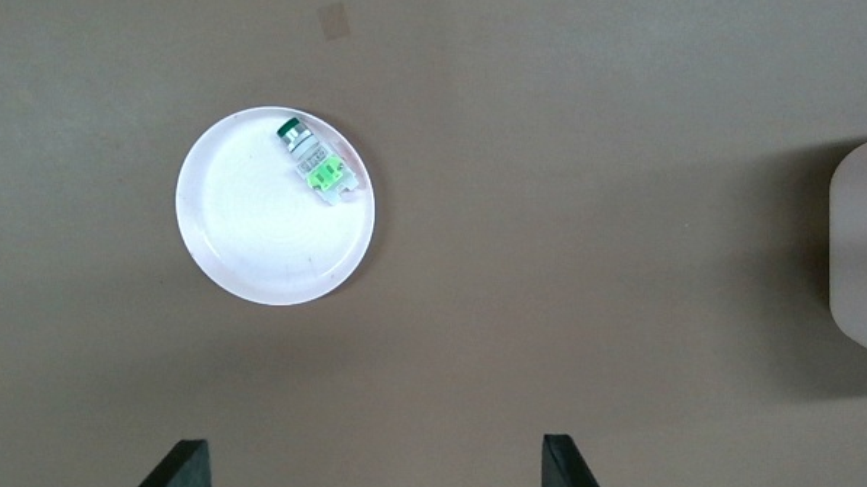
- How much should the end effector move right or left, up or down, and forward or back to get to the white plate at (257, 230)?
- 0.142 m left, 0.034 m up and 0.382 m forward.
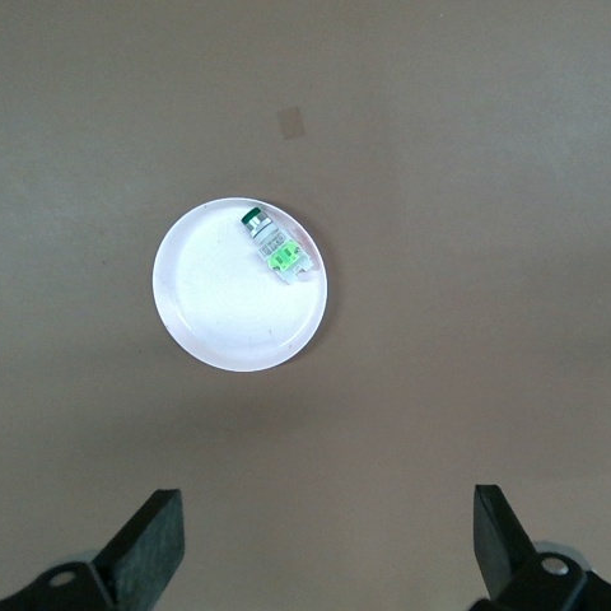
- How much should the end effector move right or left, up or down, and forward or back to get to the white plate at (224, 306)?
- 0.142 m left, 0.034 m up and 0.382 m forward.
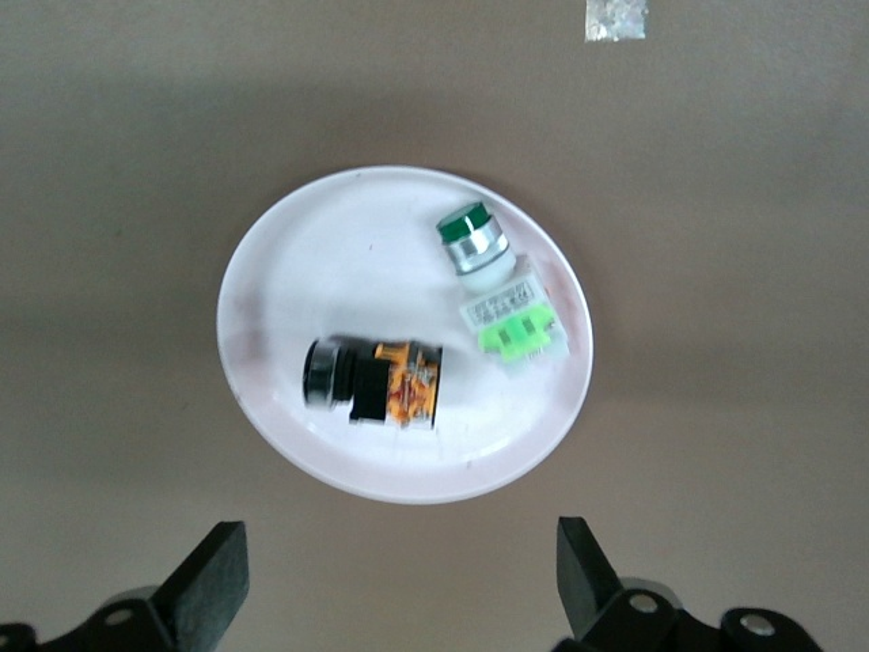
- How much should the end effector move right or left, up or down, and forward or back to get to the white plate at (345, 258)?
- 0.036 m left, 0.089 m up and 0.103 m forward.
